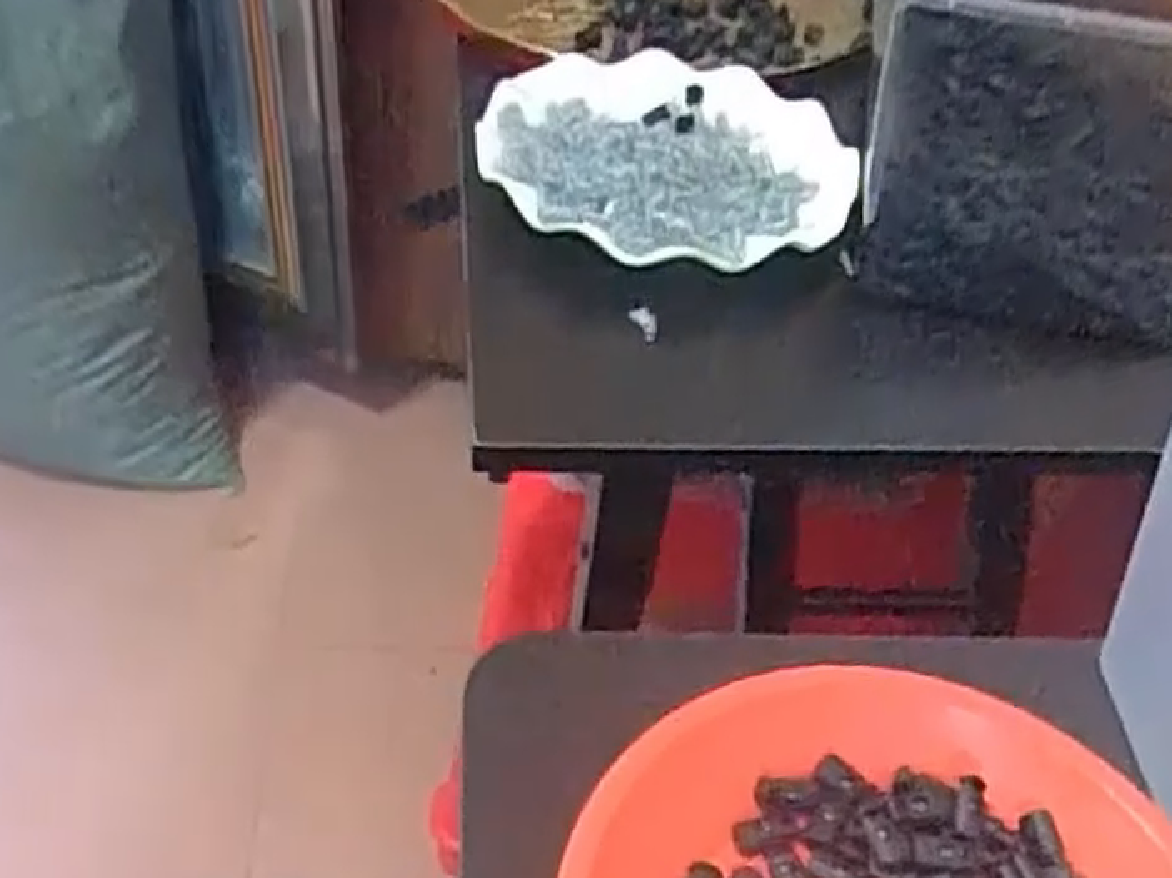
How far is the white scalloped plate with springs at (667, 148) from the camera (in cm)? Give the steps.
Opposite edges: (475, 122), (857, 200)
Physical size: about 19.5 cm
Size in the image = sqrt((857 - 475)^2 + (200 - 122)^2) = 390 px
Focal length: about 1260 px
Distance = focal length * physical size / size in the image = 1260 * 19.5 / 390 = 63.0 cm
